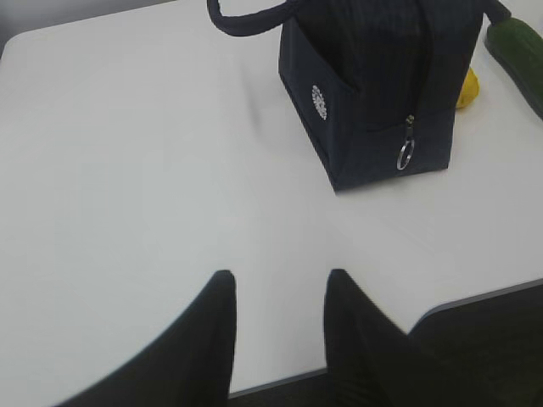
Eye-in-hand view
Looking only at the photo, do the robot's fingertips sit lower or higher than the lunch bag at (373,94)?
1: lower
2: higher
1: lower
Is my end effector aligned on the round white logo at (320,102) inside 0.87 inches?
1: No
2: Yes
1: No
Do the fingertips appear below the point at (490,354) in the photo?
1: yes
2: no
2: no
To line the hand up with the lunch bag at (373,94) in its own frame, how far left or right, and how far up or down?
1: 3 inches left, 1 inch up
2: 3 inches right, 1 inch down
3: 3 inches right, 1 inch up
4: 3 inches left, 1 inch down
3: 3 inches right, 1 inch up
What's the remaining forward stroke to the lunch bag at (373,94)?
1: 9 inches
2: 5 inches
1: 9 inches
